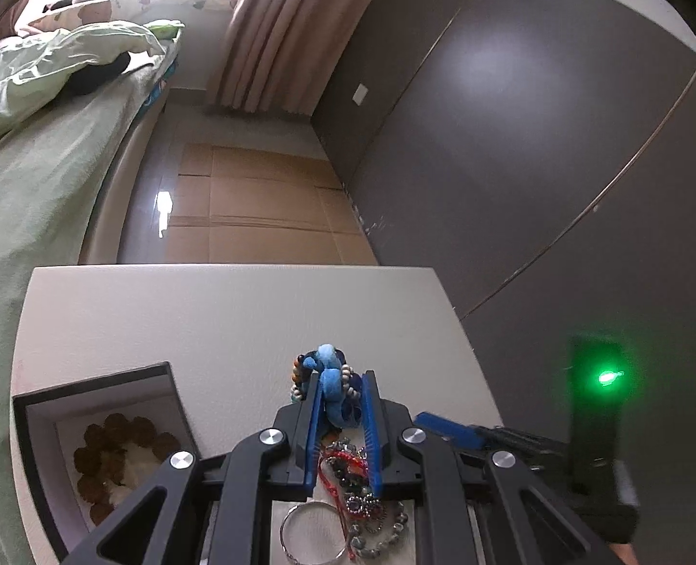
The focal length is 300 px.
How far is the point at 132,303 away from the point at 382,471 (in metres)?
0.213

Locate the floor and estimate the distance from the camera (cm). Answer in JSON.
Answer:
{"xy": [256, 205], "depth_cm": 96.4}

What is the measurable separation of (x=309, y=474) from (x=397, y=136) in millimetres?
1059

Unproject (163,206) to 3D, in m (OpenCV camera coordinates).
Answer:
(-0.585, -0.253, 0.791)

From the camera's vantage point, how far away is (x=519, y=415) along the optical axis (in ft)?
1.833

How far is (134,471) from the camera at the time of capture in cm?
11.0

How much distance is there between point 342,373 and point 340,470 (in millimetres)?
110

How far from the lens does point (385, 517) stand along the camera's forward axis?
16.6cm

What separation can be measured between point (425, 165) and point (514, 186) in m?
0.320

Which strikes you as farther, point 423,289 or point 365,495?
point 423,289

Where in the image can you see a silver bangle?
(314, 535)

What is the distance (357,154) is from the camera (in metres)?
1.164

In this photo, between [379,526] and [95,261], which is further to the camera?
[95,261]

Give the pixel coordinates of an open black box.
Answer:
(102, 441)

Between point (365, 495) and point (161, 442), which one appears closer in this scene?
point (161, 442)

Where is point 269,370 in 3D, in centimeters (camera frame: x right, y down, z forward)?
(-5.8, 6.5, 20.6)

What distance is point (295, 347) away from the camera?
228mm

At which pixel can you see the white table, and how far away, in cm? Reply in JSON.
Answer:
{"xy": [227, 321], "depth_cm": 21.4}

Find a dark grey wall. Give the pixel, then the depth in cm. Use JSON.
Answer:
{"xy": [560, 167], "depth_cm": 48.1}

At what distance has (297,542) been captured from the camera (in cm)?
13.5

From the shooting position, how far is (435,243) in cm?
81.9

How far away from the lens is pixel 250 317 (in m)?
0.225

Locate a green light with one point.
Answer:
(606, 379)
